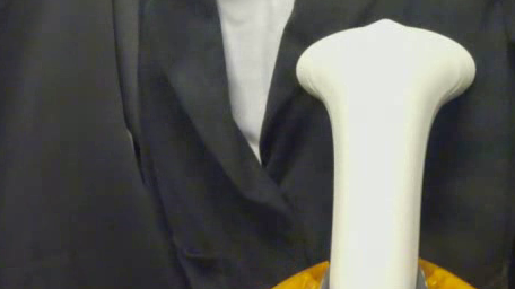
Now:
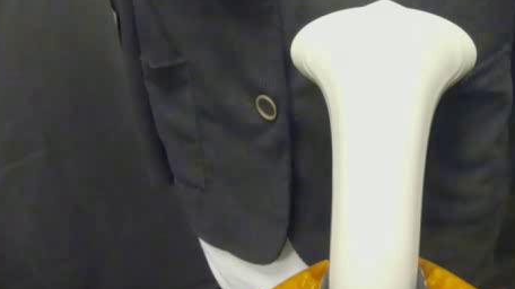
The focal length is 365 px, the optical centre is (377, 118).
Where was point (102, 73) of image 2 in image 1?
[121, 193]
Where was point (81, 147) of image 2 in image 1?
[103, 259]
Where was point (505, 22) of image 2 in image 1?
[505, 257]
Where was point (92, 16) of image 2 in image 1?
[107, 136]
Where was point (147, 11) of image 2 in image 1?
[174, 204]
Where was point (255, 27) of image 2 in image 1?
[284, 250]
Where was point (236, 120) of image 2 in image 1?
out of view
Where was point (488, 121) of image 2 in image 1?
out of view
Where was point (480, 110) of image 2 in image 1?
out of view
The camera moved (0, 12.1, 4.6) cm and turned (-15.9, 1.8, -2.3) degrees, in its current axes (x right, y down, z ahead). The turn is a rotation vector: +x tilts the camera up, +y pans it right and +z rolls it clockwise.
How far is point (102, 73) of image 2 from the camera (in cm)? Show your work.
In image 1: (121, 193)
Lens distortion: too large to triangulate
Depth ≈ 75.6 cm
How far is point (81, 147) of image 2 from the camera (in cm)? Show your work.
In image 1: (103, 259)
Lens distortion: too large to triangulate
Depth ≈ 73.3 cm
